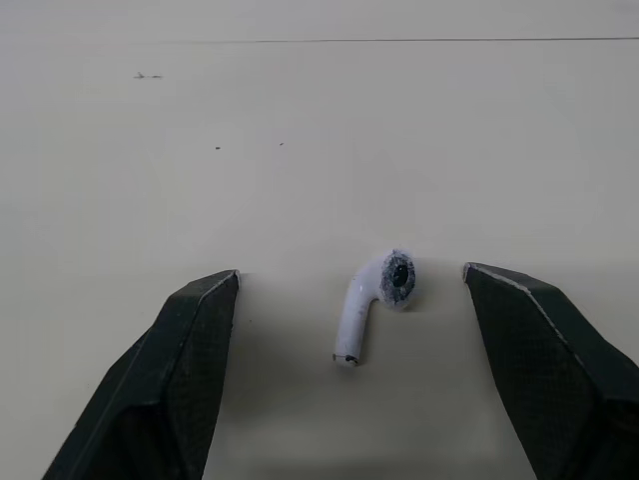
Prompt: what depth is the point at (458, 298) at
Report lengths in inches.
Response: 3.9 in

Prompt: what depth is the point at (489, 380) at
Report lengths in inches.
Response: 3.6 in

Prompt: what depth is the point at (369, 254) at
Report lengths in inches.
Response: 4.1 in

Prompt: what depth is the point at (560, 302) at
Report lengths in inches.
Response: 2.8 in

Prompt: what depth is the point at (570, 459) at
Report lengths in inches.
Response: 2.5 in

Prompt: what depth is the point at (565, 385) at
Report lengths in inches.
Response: 2.5 in

